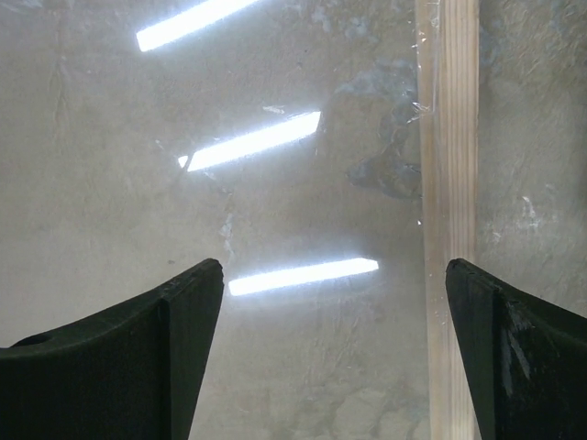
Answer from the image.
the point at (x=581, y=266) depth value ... 6.4in
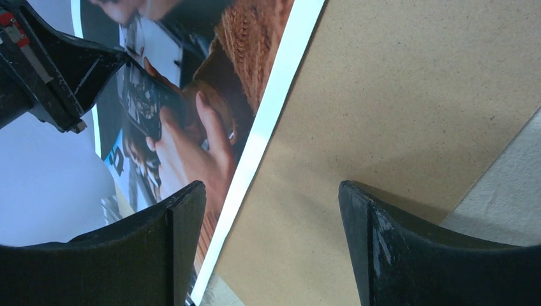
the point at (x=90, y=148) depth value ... 17.1in
